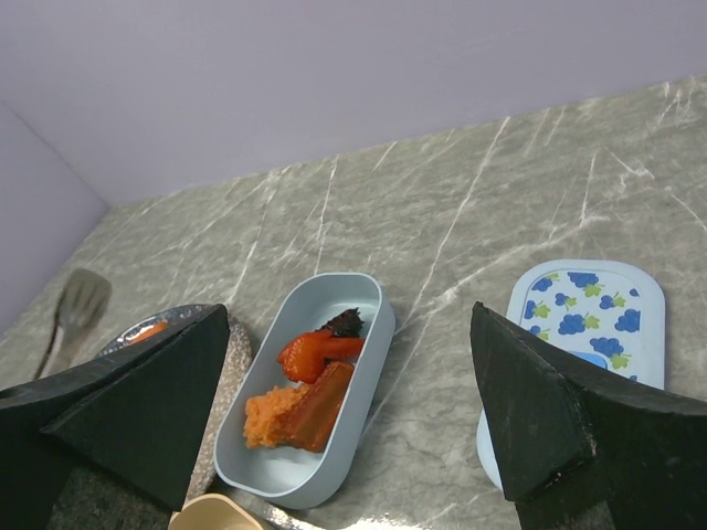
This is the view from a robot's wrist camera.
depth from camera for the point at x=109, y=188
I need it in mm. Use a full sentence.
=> The point at x=109, y=188 appears at a camera distance of 857 millimetres.
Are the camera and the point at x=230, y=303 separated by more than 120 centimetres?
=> no
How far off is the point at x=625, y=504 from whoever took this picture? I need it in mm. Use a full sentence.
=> The camera sees the point at x=625, y=504 at a depth of 64 millimetres.
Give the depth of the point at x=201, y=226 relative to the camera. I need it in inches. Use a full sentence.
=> Looking through the camera, the point at x=201, y=226 is about 26.1 inches away.
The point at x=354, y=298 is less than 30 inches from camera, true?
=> yes
